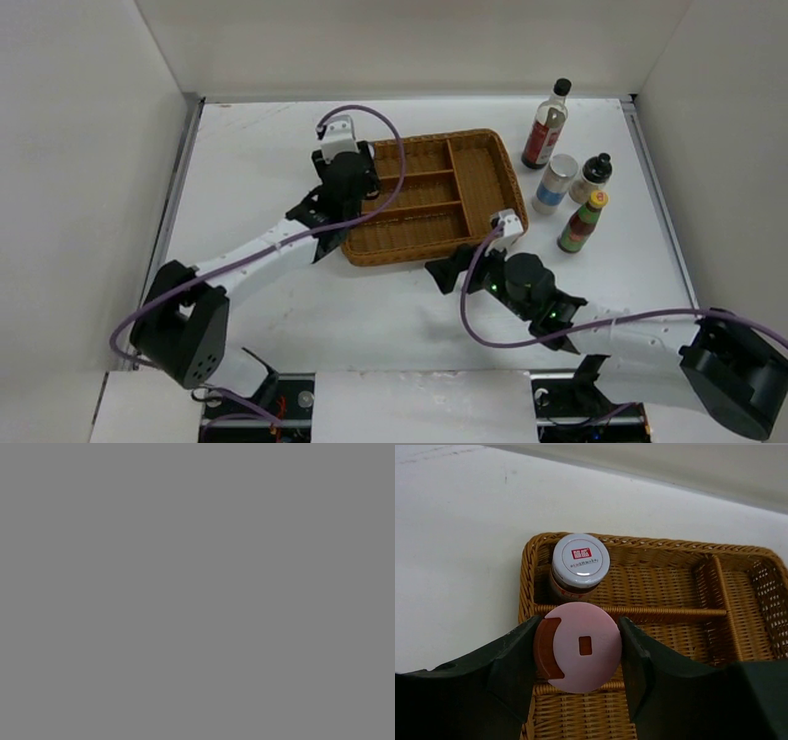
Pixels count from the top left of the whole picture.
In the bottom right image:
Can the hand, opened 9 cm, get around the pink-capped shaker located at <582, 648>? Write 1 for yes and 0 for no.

1

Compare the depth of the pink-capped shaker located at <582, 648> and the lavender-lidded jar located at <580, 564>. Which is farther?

I'd go with the lavender-lidded jar.

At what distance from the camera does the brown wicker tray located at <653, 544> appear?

33.5 cm, roughly.

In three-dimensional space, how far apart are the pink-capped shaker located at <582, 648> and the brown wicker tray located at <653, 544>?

Roughly 25.2 cm in a straight line.

